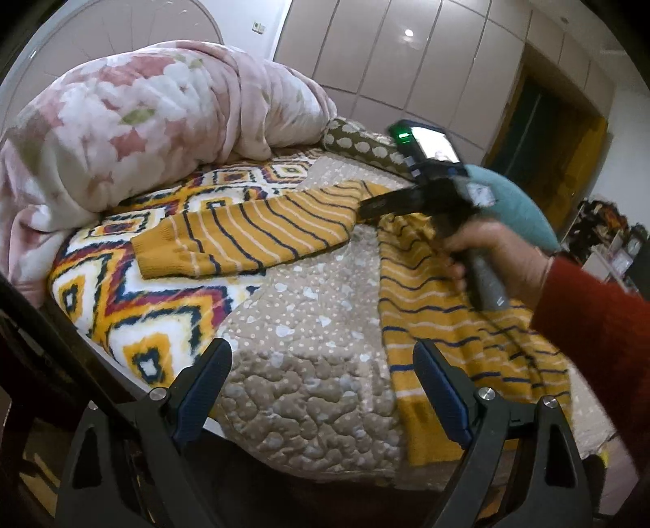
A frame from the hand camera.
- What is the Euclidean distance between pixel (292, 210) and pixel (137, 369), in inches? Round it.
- about 11 in
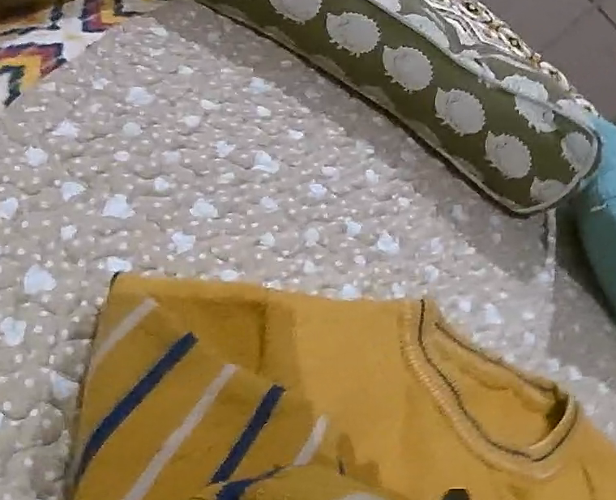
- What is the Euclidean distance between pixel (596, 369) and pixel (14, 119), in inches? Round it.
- about 18 in
